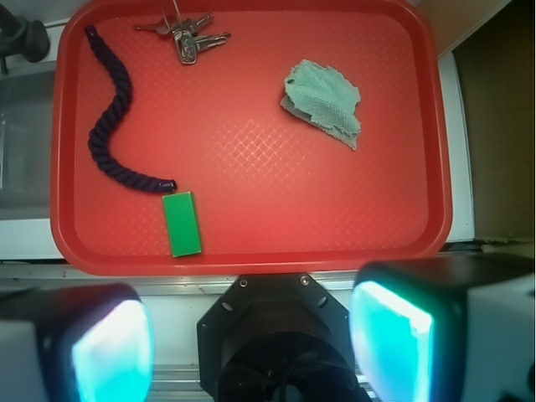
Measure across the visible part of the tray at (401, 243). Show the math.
Physical size ≈ 41.2 cm
Edges: (53, 137), (445, 137)
Size in the image = 445 − 53 = 392 px
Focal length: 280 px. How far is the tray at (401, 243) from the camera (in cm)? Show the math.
Distance = focal length × physical size / size in the image = 280 × 41.2 / 392 = 29.4 cm
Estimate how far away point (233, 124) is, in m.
0.288
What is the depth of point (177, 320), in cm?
27.7
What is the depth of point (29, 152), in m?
0.288
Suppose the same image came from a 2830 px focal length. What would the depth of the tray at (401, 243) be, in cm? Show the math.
Distance = focal length × physical size / size in the image = 2830 × 41.2 / 392 = 297.4 cm
